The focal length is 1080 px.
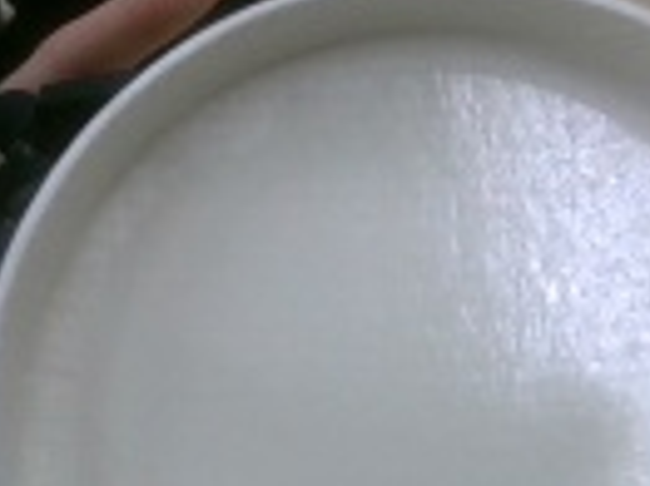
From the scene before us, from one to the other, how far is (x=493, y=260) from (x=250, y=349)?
1.9cm

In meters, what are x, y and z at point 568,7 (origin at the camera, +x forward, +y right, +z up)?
(0.080, 0.018, 0.018)

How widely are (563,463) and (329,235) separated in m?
0.024

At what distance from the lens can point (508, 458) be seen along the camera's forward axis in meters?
0.078

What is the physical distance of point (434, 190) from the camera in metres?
0.083

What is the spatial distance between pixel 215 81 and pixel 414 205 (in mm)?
18

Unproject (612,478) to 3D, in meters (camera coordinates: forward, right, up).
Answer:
(0.078, 0.021, -0.017)

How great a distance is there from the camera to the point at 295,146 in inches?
3.27

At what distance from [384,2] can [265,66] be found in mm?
10

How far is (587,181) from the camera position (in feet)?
0.273

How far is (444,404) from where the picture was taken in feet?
0.261

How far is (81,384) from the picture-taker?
7.6cm

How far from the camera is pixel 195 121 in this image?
3.23 inches

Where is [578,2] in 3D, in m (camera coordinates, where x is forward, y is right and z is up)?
(0.080, 0.019, 0.018)

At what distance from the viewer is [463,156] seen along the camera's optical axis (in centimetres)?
8.4

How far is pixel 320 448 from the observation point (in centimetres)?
7.9
